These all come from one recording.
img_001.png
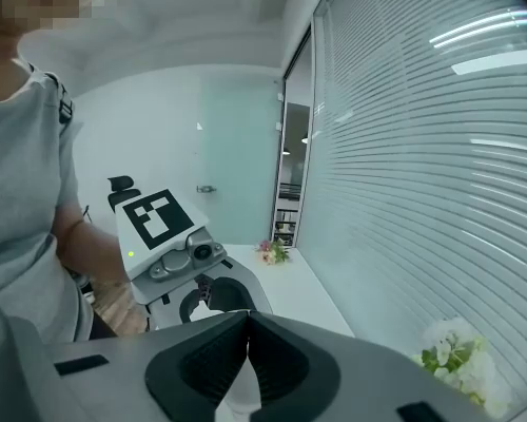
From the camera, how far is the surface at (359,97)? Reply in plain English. 48.2 centimetres or so.
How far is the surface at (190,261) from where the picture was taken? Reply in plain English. It's about 14.2 centimetres away.
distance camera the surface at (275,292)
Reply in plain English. 55.1 centimetres from the camera.
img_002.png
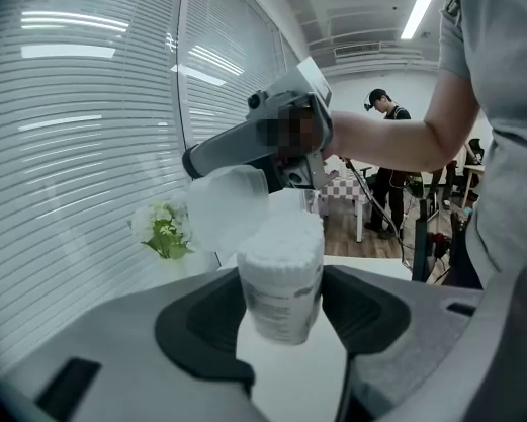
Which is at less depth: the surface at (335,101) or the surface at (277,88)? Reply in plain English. the surface at (277,88)
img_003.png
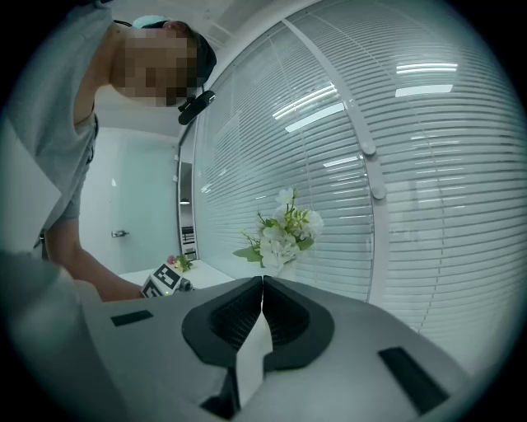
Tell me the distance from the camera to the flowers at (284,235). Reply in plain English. The camera is 18.0 centimetres from the flowers at (284,235).
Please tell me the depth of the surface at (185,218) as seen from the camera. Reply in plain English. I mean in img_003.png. It's roughly 178.5 centimetres from the lens.
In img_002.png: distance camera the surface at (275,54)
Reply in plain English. Approximately 91.9 centimetres.
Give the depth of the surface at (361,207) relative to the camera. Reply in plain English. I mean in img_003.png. About 25.5 centimetres from the camera.
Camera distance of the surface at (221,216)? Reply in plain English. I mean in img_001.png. 183.8 centimetres, roughly.
